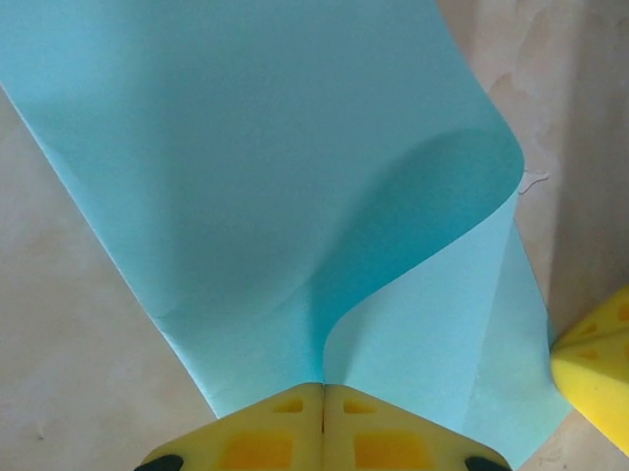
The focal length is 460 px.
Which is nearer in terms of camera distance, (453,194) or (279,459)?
(279,459)

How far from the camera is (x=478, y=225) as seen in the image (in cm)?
12.7

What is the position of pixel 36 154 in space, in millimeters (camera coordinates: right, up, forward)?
(-50, 14, 82)

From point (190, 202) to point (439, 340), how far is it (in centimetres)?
7.6

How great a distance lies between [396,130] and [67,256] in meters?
0.078

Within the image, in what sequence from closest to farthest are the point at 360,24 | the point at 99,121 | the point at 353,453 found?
1. the point at 353,453
2. the point at 99,121
3. the point at 360,24

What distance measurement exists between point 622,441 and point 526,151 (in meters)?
0.085

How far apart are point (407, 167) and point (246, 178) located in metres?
0.042

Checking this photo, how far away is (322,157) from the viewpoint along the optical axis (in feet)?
0.346

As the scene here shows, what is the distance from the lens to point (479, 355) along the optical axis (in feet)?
0.430

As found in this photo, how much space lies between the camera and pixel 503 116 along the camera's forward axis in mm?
129

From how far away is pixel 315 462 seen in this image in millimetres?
63

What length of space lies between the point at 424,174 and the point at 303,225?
0.119 ft

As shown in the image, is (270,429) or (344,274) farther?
(344,274)

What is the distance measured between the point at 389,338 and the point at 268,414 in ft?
0.160

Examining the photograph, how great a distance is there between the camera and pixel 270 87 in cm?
9.9

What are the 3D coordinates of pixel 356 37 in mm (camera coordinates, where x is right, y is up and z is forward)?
(10, 47, 108)

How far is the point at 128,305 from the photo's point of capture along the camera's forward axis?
9.0cm

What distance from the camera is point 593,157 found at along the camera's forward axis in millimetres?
147

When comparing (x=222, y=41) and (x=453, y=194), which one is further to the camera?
(x=453, y=194)

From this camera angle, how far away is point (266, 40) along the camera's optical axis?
9.8cm

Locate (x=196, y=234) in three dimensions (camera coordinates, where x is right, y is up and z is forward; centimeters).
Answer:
(-2.4, 0.0, 9.5)

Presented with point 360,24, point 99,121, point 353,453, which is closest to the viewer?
point 353,453
